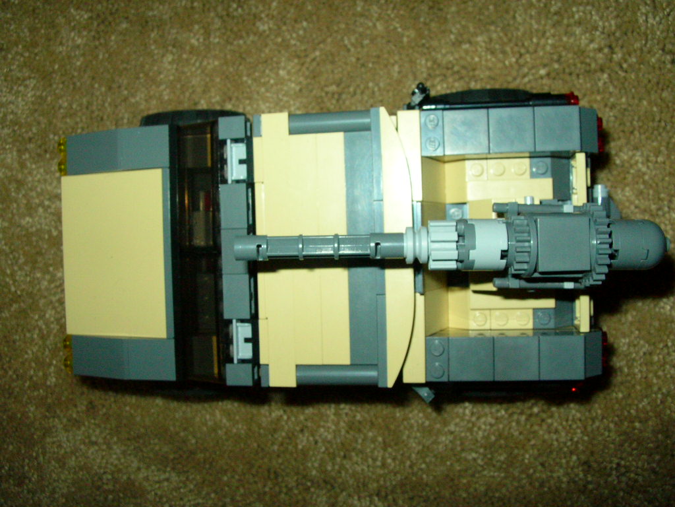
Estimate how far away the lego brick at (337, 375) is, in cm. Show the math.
Opposite edges: (296, 376), (378, 376)
Real size ≈ 2.9 cm
Size in pixels = 378 - 296 = 82 px
Focal length ≈ 700 px
Distance from the camera = focal length · real size / size in pixels = 700 · 2.9 / 82 = 24.8 cm
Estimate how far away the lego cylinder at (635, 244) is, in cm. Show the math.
Opposite edges: (611, 245), (668, 245)
Real size ≈ 1.8 cm
Size in pixels = 668 - 611 = 57 px
Distance from the camera = focal length · real size / size in pixels = 700 · 1.8 / 57 = 22.1 cm
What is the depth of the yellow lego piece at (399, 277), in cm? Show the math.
Opposite edges: (385, 110), (392, 384)
Real size ≈ 9.5 cm
Size in pixels = √((392 - 385)² + (384 - 110)²) = 274 px
Distance from the camera = focal length · real size / size in pixels = 700 · 9.5 / 274 = 24.3 cm
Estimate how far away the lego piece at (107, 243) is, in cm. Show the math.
Opposite edges: (111, 172), (115, 337)
Real size ≈ 6.4 cm
Size in pixels = √((115 - 111)² + (337 - 172)²) = 165 px
Distance from the camera = focal length · real size / size in pixels = 700 · 6.4 / 165 = 27.2 cm
